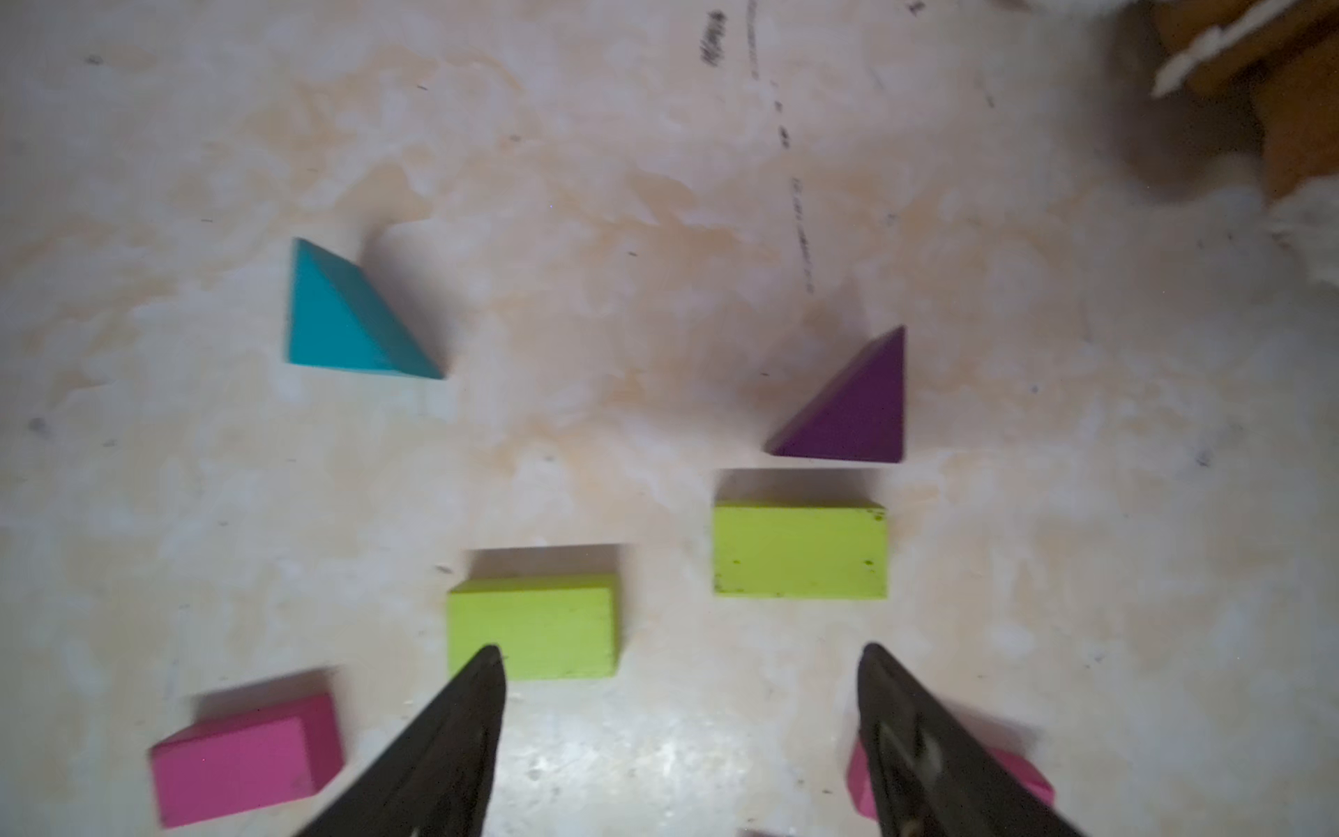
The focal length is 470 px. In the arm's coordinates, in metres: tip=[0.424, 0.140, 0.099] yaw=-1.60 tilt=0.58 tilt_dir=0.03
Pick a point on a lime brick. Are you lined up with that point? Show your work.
Lime brick: at (800, 550)
Going straight down, the gripper lands at: (684, 581)
Gap right in the image ~ 0.041 m
Gap up in the image ~ 0.013 m
Image right, in the arm's axes = (cos(yaw), sin(yaw)) = (cos(-1.60), sin(-1.60)) = (-0.029, -1.000)
Image up, in the arm's axes = (-sin(yaw), cos(yaw)) = (1.000, -0.029)
Move = gap right * image right + gap up * image up = 0.041 * (-0.029, -1.000) + 0.013 * (1.000, -0.029) = (0.012, -0.041) m
Goal = tip + move = (0.424, 0.140) + (0.012, -0.041) = (0.436, 0.099) m
Distance to move = sqrt(0.012**2 + (-0.041)**2) = 0.043 m
Lined up (within 0.02 m)? 0.043 >= 0.02, so no
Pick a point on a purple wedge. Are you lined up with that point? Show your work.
Purple wedge: at (856, 413)
Going straight down, the gripper lands at: (684, 581)
Gap right in the image ~ 0.056 m
Gap up in the image ~ 0.057 m
Image right, in the arm's axes = (cos(yaw), sin(yaw)) = (cos(-1.60), sin(-1.60)) = (-0.029, -1.000)
Image up, in the arm's axes = (-sin(yaw), cos(yaw)) = (1.000, -0.029)
Move = gap right * image right + gap up * image up = 0.056 * (-0.029, -1.000) + 0.057 * (1.000, -0.029) = (0.055, -0.058) m
Goal = tip + move = (0.424, 0.140) + (0.055, -0.058) = (0.479, 0.082) m
Distance to move = sqrt(0.055**2 + (-0.058)**2) = 0.080 m
Lined up (within 0.02 m)? 0.080 >= 0.02, so no
